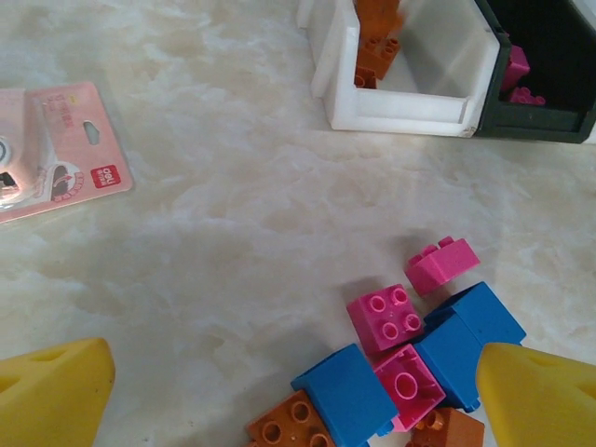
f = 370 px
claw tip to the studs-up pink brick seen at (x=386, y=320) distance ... 127 millimeters
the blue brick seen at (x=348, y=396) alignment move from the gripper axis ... 26 millimeters right, 76 millimeters down
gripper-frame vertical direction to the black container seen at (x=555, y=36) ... up
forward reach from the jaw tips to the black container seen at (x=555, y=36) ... 315 millimeters
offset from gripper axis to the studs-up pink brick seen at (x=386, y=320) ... 52 millimeters right, 67 millimeters down
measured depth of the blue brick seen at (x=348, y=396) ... 172 millimeters
